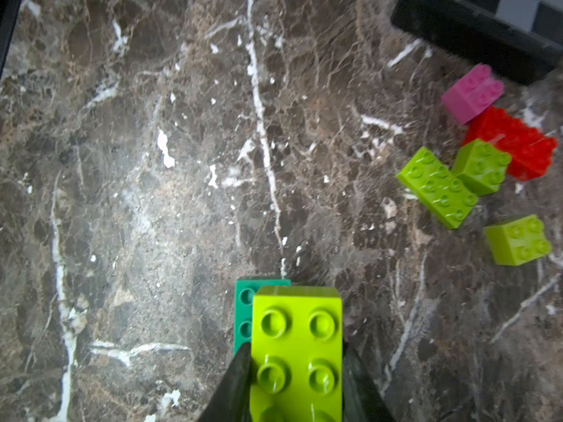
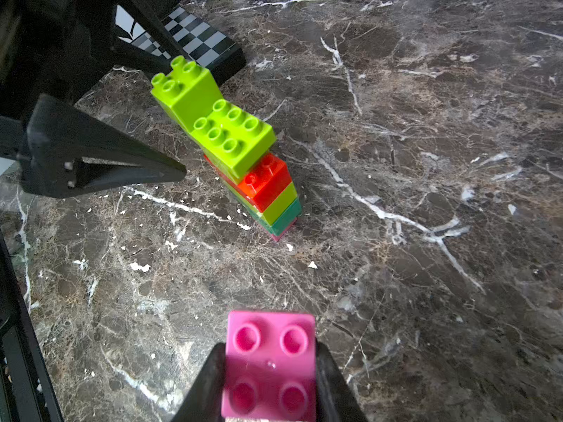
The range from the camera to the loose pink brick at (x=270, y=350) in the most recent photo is 8.0 cm.
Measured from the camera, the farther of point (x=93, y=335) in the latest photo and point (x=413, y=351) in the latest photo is point (x=93, y=335) in the latest photo.
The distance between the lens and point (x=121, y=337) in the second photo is 23.5 cm.
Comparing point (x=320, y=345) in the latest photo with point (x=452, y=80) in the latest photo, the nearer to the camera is point (x=320, y=345) in the latest photo.
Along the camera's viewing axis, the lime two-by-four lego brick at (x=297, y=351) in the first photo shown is 7.8 cm out.
